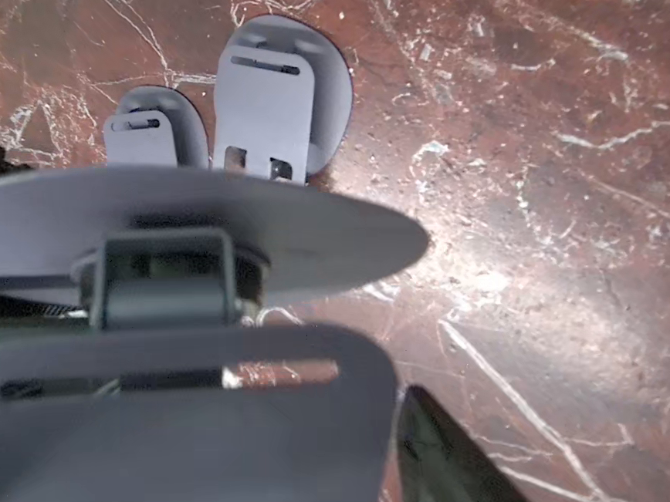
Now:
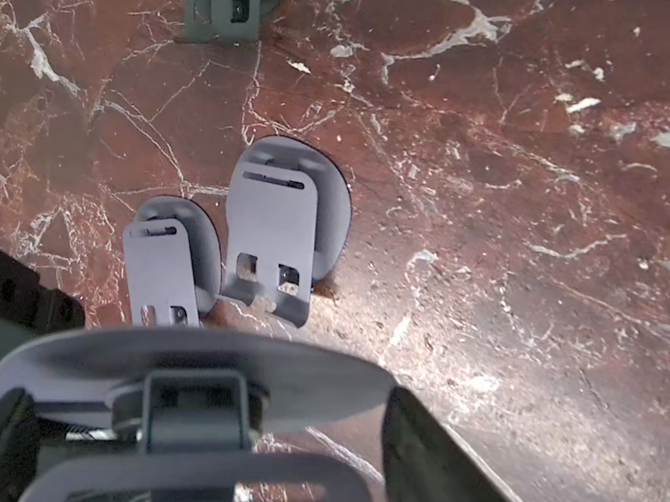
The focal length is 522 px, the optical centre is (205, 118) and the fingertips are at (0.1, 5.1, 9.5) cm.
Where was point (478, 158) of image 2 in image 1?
[506, 34]
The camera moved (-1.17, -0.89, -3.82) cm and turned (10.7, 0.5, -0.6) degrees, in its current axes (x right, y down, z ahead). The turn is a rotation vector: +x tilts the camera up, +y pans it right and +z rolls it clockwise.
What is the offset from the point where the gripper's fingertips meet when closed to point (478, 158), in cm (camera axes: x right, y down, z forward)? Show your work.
Match in image 1: (506, 34)
Lens distortion: small, but non-square pixels can throw off triangulation
Depth by eye ≈ 26.6 cm
Right of the camera ≈ 14.0 cm
Down from the camera ≈ 1.9 cm
Offset = (right, down, depth) - fingertips = (14.0, 1.9, 26.6) - (0.1, 5.1, 9.5) = (13.9, -3.2, 17.1) cm
Between the fingers? no
